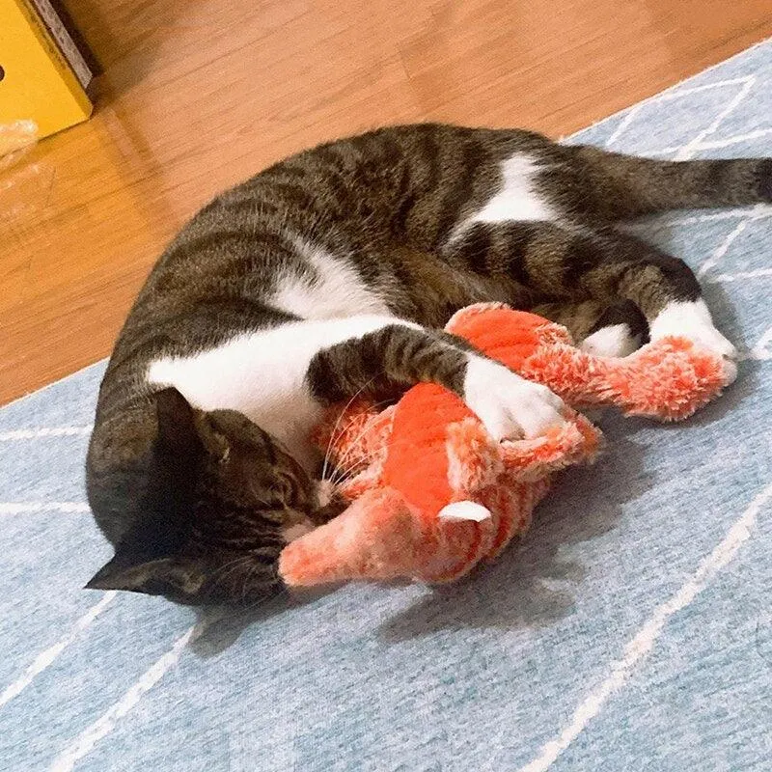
> Is the orange plush toy at 472,473 nearer the camera than the spot at 769,104 is?
Yes
> Going by depth from the camera, is the spot at 689,457 the nearer one relative to the spot at 440,238?
Yes
> Distance of the spot at 661,571 from the lens (mm)?
791 mm
> If I drew a straight line from the orange plush toy at 472,473 to the spot at 689,457, how long would it be (mm)?
149 mm
> Give an estimate of the distance between the spot at 661,571 and the spot at 769,104. [mm]
457 mm
